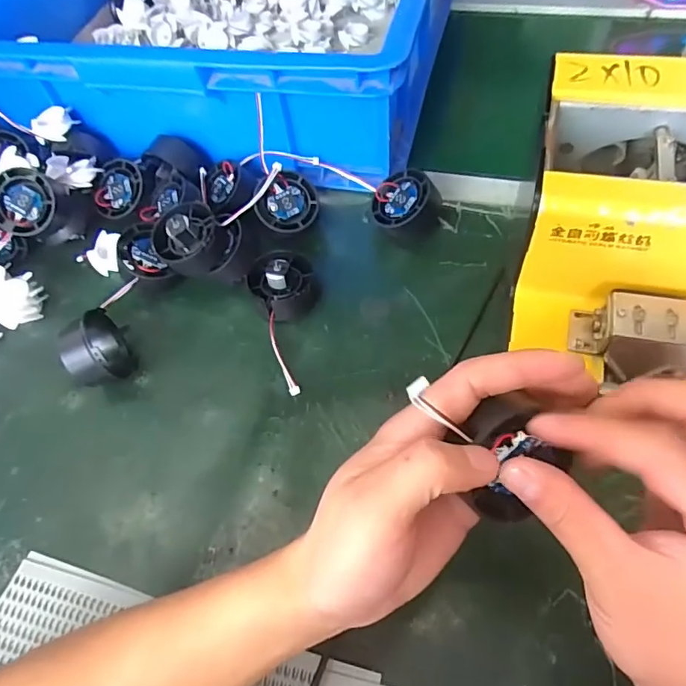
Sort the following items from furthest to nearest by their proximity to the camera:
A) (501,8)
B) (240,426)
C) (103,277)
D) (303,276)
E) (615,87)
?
(501,8), (103,277), (303,276), (240,426), (615,87)

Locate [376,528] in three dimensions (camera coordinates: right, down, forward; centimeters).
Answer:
(1.2, 6.5, 17.7)

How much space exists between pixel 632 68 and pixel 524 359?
0.194 metres

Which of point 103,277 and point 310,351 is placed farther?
point 103,277

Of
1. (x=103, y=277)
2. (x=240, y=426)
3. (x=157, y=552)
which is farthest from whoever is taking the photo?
(x=103, y=277)

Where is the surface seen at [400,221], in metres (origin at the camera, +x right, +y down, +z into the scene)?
(0.046, -0.095, 0.402)

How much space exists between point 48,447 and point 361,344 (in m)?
0.231

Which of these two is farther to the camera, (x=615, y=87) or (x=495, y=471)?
(x=615, y=87)

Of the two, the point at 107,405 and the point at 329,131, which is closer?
the point at 107,405

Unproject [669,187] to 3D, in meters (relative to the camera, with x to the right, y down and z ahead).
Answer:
(0.150, -0.071, 0.235)

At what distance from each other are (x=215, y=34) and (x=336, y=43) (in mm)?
141

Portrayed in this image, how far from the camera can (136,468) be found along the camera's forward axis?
344mm

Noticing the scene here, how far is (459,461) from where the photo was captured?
182 mm

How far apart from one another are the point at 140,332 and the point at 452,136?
882 millimetres

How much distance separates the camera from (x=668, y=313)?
24.5cm

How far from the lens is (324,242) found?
1.453 ft

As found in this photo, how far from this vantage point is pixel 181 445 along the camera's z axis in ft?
1.157

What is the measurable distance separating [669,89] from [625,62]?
0.094ft

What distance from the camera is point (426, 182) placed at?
1.313 ft

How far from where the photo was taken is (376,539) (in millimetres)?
177

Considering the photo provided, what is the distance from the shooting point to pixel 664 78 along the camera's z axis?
27.2 centimetres

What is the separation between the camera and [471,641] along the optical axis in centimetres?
26.8
